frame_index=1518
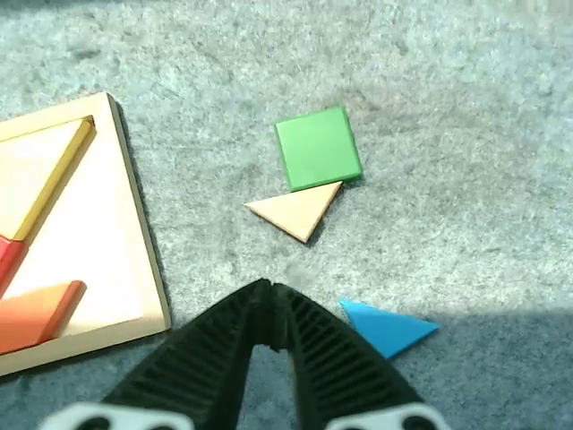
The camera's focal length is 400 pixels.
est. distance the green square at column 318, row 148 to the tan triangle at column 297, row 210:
3.2 cm
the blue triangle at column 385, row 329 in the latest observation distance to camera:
18.9 cm
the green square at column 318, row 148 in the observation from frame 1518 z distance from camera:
19.4 cm
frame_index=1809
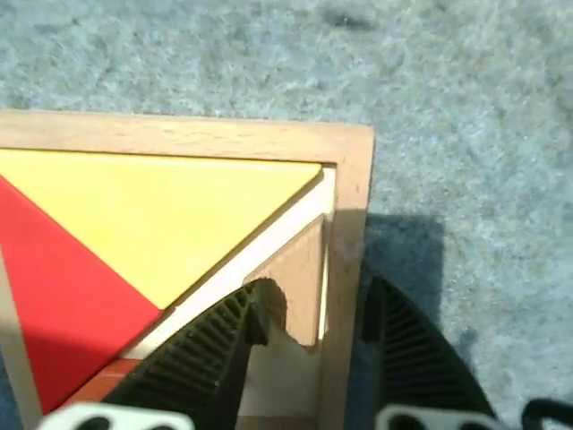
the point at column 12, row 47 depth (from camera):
11.2 cm
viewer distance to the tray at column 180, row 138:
11.1 cm
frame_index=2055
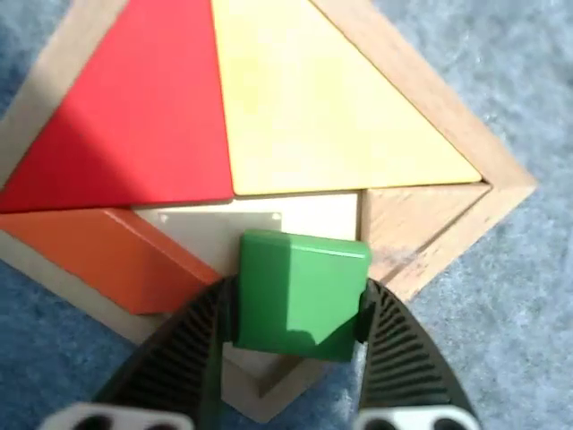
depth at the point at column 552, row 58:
10.9 cm
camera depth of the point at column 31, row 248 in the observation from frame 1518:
20.3 cm
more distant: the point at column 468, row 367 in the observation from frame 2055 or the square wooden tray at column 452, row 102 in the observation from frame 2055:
the point at column 468, row 367 in the observation from frame 2055
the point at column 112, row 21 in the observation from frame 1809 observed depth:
10.9 cm
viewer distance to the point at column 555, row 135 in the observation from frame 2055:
11.6 cm
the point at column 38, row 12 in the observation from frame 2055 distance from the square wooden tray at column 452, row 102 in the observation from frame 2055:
11.0 cm
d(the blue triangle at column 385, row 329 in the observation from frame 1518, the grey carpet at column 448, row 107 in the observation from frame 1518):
11.3 cm
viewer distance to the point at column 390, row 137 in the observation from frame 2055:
10.7 cm
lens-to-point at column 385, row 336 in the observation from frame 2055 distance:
9.7 cm
